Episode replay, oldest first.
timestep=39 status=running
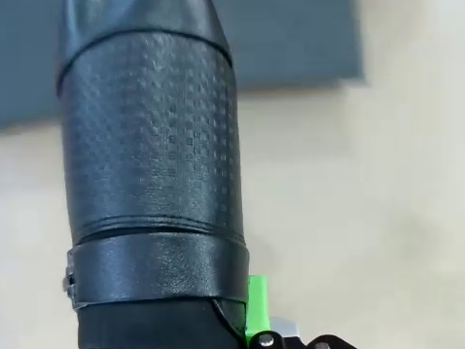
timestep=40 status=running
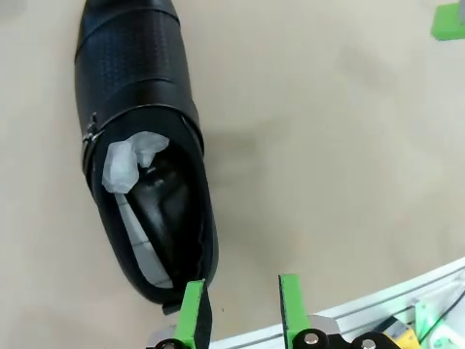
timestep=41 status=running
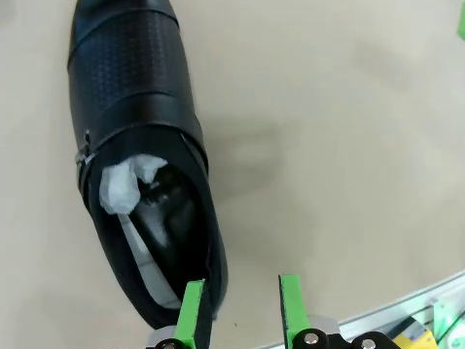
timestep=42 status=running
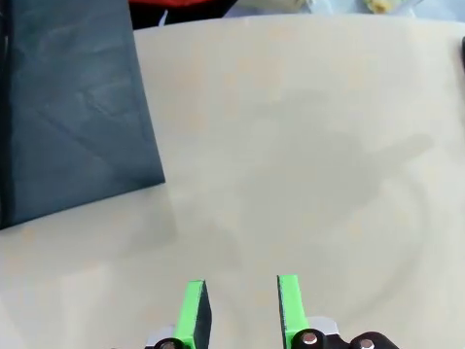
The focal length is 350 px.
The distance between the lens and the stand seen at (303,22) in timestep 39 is 0.31 m.
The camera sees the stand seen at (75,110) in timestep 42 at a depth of 0.31 m.
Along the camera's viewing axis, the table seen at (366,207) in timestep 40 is 0.32 m out.
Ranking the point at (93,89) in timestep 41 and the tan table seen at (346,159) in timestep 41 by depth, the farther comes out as the tan table seen at (346,159) in timestep 41.
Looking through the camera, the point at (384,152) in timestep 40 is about 0.32 m away.
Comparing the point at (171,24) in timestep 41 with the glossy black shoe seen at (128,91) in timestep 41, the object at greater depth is the point at (171,24) in timestep 41.
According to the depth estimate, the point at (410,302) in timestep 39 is 0.37 m from the camera.
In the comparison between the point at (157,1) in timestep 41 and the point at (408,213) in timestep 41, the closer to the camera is the point at (157,1) in timestep 41.
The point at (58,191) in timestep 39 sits 0.35 m from the camera.
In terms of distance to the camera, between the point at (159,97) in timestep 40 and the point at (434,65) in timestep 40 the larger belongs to the point at (434,65) in timestep 40.
